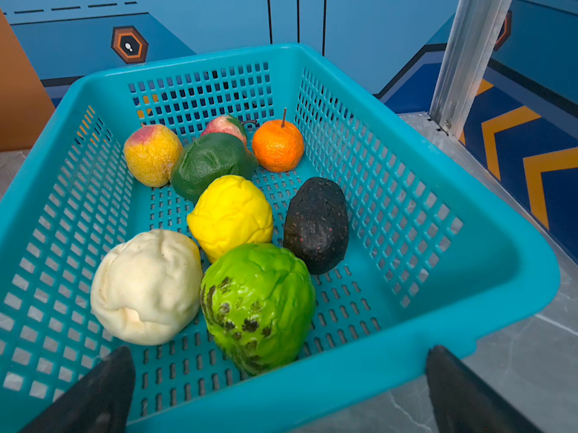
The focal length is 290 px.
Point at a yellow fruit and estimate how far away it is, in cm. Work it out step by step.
Location: (230, 219)
Endpoints: (190, 229), (266, 201)
Span in pixels = √((266 − 190)² + (229 − 201)²) = 81 px
Physical span ≈ 5.7 cm
Depth = focal length × physical span ÷ span in pixels = 290 × 5.7 ÷ 81 = 20.4 cm
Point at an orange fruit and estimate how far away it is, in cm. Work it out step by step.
Location: (276, 141)
Endpoints: (264, 123), (292, 168)
Span in pixels = √((292 − 264)² + (168 − 123)²) = 53 px
Physical span ≈ 5.5 cm
Depth = focal length × physical span ÷ span in pixels = 290 × 5.5 ÷ 53 = 30.1 cm
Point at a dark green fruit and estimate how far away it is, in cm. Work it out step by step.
Location: (317, 211)
Endpoints: (313, 274), (320, 178)
Span in pixels = √((320 − 313)² + (274 − 178)²) = 96 px
Physical span ≈ 6.9 cm
Depth = focal length × physical span ÷ span in pixels = 290 × 6.9 ÷ 96 = 20.8 cm
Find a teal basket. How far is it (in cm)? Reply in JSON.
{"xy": [447, 270], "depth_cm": 17.0}
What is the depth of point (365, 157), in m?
0.232
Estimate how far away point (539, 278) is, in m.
0.120
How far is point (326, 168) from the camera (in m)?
0.302
